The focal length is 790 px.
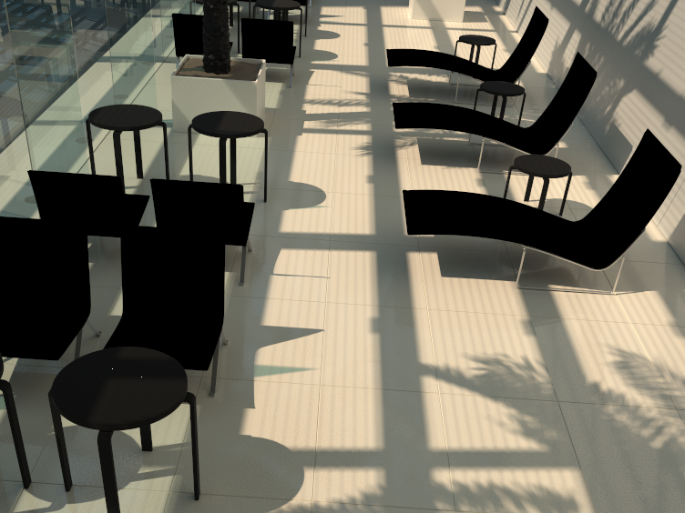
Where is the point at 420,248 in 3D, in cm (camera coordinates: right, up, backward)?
(71, 6, -740)

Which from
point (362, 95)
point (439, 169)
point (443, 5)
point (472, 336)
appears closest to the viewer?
point (472, 336)

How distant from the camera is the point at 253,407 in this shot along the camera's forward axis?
5.12m

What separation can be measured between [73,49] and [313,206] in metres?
2.62

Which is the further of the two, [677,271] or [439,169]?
[439,169]

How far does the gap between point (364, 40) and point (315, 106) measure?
4.01 metres

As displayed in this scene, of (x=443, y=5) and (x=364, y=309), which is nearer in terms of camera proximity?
(x=364, y=309)

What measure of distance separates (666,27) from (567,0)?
416 centimetres

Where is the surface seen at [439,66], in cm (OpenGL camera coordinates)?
(131, 254, -1139)

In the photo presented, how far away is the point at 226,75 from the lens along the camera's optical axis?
9.81m

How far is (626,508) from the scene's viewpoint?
4.52m

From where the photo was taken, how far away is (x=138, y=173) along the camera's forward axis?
8.38 m

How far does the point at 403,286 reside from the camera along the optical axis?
6.75 metres

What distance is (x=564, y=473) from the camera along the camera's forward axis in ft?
15.6

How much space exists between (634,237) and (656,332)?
0.80m

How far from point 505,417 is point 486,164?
4.78 metres

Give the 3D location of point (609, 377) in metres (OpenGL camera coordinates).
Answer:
(1.94, -0.87, -5.74)

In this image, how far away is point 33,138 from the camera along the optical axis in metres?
7.03

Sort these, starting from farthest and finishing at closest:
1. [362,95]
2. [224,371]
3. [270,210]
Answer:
[362,95] > [270,210] > [224,371]

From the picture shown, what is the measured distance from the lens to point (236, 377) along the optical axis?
5.41m

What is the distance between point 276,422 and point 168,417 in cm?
69

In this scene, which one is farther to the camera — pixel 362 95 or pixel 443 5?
pixel 443 5

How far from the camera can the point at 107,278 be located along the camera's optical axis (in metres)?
6.51
